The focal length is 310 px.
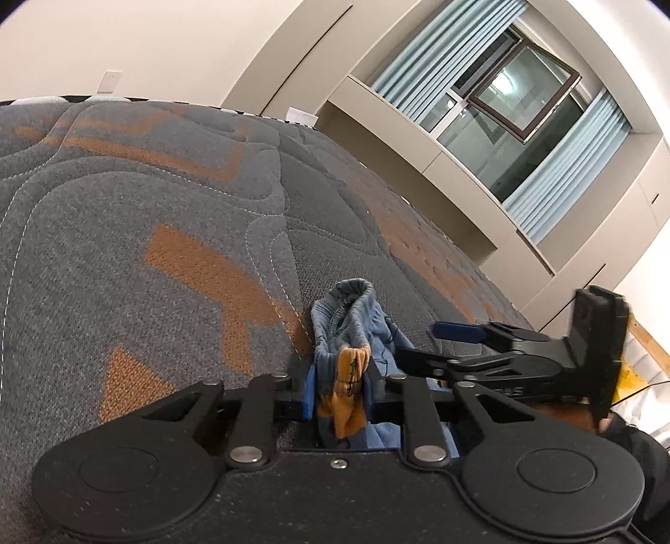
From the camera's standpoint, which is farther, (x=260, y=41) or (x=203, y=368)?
(x=260, y=41)

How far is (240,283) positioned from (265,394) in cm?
10.2

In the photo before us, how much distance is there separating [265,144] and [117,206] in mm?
364

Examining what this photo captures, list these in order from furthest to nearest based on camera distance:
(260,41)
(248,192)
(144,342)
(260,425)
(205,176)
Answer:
(260,41) → (248,192) → (205,176) → (144,342) → (260,425)

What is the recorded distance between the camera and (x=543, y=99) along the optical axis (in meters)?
1.79

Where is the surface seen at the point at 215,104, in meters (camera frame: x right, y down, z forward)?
(-0.721, -1.083, 1.486)

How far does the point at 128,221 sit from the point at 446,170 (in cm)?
174.6

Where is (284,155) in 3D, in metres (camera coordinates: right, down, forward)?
(-0.090, -0.222, 0.473)

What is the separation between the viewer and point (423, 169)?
5.308 ft

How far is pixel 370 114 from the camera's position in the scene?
4.994ft

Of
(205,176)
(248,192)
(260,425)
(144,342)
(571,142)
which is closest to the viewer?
(260,425)

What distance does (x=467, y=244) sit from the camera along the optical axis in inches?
77.02

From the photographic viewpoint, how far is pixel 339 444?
0.397 feet

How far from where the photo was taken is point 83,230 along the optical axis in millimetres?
113

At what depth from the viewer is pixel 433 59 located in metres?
1.64

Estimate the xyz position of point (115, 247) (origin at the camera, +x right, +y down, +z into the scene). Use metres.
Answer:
(-0.107, -0.022, 0.122)

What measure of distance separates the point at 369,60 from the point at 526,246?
149.4cm

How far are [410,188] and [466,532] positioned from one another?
1994 millimetres

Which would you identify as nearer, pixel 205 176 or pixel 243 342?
pixel 243 342

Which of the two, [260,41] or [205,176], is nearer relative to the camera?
[205,176]

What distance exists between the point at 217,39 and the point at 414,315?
1.58m

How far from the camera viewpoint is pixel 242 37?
46.07 inches

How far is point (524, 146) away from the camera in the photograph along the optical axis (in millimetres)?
2126
